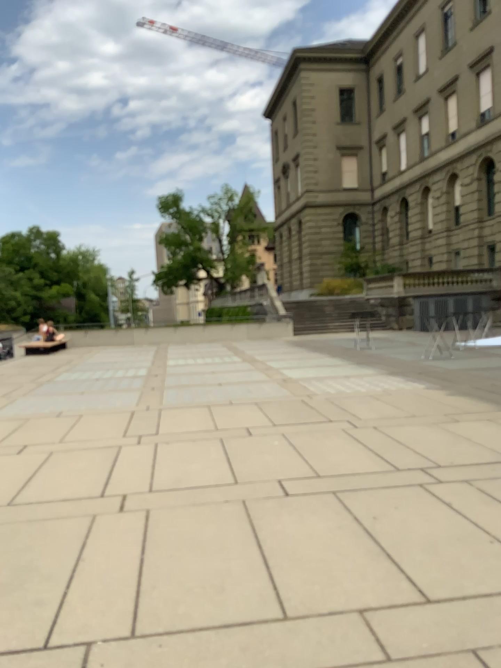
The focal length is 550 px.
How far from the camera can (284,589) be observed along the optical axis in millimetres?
2973

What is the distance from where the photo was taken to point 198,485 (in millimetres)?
4711

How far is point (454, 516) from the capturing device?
12.5 ft

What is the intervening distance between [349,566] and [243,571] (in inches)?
24.4

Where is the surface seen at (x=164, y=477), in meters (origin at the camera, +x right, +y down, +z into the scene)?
(-0.78, 1.31, 4.96)

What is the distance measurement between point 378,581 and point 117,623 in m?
1.39

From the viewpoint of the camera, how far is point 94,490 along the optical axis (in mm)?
4738

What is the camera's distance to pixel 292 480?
469 centimetres

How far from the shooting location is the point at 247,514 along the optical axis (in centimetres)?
403

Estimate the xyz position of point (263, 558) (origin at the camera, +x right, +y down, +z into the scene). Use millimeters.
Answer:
(73, 1366, 3332)

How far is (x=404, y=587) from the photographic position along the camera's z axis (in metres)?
2.95

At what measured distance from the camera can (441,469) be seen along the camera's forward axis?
4742 millimetres

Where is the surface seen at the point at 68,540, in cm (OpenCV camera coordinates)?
(-124, 140, 372)

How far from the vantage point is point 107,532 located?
3.83m
